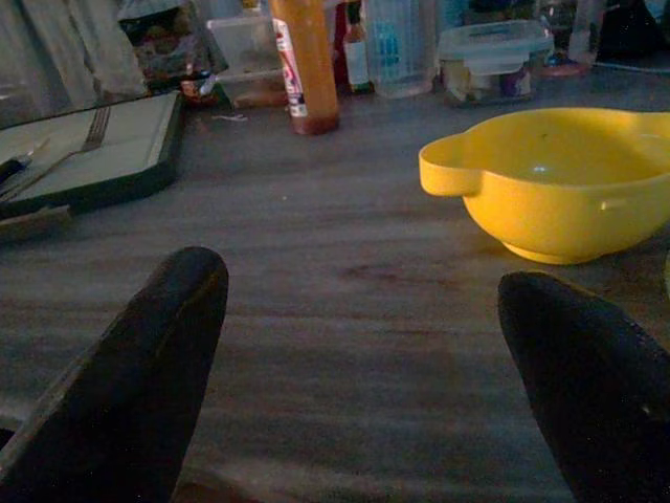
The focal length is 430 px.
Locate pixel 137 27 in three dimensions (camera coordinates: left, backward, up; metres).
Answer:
(0.311, -0.662, 0.345)

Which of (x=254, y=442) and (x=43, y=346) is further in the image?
(x=43, y=346)

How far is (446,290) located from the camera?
0.696 ft

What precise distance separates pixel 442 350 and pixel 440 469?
2.02 inches

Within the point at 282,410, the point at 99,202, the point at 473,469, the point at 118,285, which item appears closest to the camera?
the point at 473,469

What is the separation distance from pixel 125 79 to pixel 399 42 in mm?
556

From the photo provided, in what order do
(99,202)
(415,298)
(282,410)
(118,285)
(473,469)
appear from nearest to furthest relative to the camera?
(473,469) → (282,410) → (415,298) → (118,285) → (99,202)

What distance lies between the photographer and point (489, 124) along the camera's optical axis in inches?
9.58

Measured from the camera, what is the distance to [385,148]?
1.258 feet

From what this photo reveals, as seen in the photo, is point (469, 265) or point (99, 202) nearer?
point (469, 265)

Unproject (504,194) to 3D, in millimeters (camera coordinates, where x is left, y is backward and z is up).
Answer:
(-73, -187, 24)

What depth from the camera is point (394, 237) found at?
259 millimetres

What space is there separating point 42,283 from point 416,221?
24.9cm

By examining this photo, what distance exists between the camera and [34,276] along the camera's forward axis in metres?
0.29

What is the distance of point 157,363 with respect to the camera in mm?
64

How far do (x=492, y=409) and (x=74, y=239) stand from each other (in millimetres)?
319

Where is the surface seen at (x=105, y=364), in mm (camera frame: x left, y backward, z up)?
(33, -61, -16)

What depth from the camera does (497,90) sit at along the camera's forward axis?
0.43 m

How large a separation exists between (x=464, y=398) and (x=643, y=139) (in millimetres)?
166

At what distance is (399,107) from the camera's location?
1.584ft

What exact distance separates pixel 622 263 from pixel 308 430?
16.3cm

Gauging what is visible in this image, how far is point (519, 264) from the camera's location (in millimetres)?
218

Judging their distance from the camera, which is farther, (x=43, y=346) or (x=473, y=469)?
(x=43, y=346)
